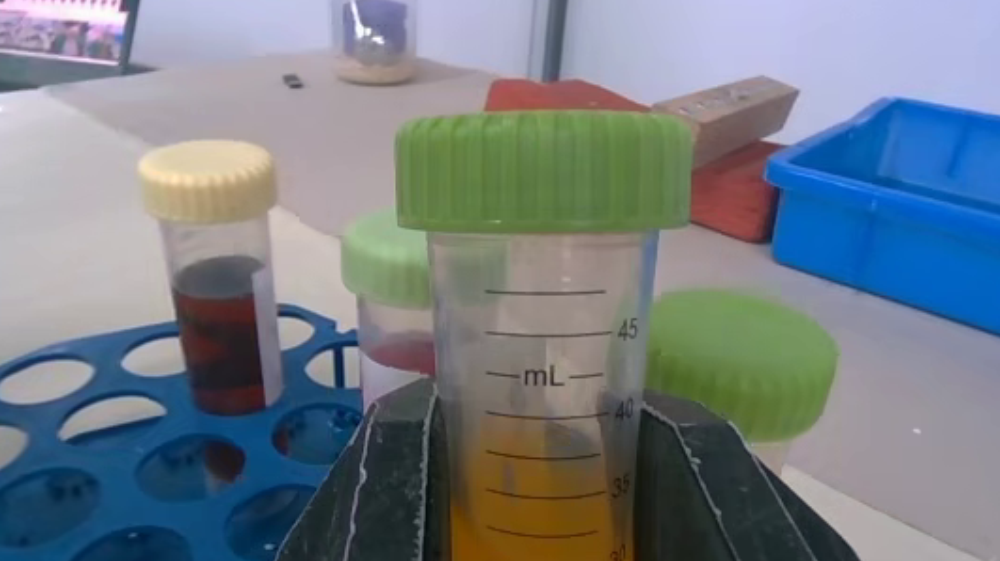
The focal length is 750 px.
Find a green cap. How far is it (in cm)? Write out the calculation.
Pixel: (548, 170)
Endpoints: (398, 172), (690, 172)
Size in pixels = 690 − 398 = 292 px
Real size ≈ 3.1 cm
Depth = focal length × real size / size in pixels = 750 × 3.1 / 292 = 8.0 cm
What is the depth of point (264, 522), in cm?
19.2
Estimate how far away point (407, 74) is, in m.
0.79
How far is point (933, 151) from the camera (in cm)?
52.3
